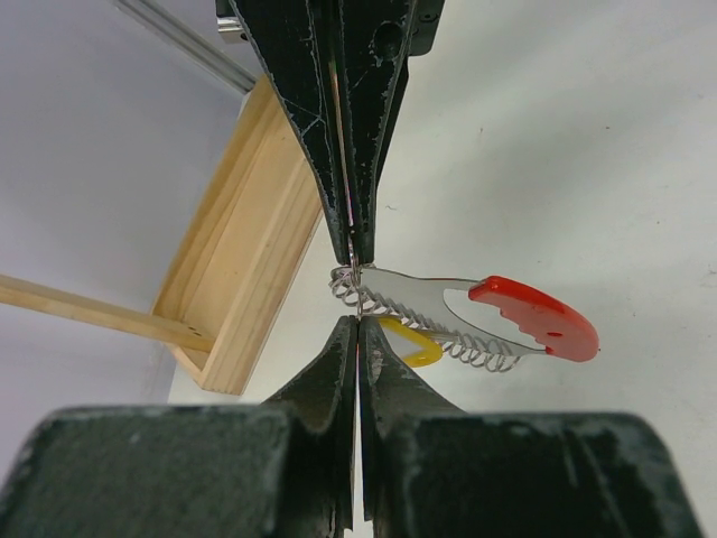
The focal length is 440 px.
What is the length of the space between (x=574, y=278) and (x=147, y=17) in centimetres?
79.1

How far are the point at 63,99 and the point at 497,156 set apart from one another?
0.617 metres

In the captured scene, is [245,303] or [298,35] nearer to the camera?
[298,35]

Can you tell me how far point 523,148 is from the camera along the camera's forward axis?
35.3 centimetres

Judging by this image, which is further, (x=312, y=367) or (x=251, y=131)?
(x=251, y=131)

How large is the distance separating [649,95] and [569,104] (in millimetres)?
55

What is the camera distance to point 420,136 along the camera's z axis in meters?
0.444

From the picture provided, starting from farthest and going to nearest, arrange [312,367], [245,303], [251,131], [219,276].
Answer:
[251,131], [219,276], [245,303], [312,367]

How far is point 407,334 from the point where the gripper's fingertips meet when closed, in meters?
0.021

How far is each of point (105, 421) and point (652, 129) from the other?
346mm

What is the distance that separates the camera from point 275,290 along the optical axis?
495 mm

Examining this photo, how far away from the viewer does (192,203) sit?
0.740 m

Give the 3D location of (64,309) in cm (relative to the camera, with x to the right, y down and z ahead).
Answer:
(-31.2, 4.3, 44.8)

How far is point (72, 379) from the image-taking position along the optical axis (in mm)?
563

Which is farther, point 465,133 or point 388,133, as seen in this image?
point 465,133

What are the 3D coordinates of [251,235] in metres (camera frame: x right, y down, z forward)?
(-0.157, -0.044, 0.604)

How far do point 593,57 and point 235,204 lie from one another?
19.85 inches

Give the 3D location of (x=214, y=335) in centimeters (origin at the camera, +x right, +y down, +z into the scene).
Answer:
(-19.9, 8.9, 57.4)

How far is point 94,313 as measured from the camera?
0.466m

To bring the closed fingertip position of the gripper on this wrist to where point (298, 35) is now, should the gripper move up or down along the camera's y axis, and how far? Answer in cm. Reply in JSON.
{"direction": "up", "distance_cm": 7.6}

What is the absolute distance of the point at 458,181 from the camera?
38.8 cm

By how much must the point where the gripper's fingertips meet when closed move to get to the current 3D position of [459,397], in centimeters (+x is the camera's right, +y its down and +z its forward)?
(7.1, 7.4, 16.7)

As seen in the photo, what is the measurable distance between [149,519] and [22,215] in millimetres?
684

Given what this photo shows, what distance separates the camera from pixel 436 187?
1.324 feet

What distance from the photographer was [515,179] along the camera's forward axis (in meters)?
0.347

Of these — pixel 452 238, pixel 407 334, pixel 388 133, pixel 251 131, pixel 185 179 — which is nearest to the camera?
pixel 388 133

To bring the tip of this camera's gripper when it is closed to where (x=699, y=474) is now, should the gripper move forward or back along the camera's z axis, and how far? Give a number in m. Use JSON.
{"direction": "forward", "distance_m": 0.065}
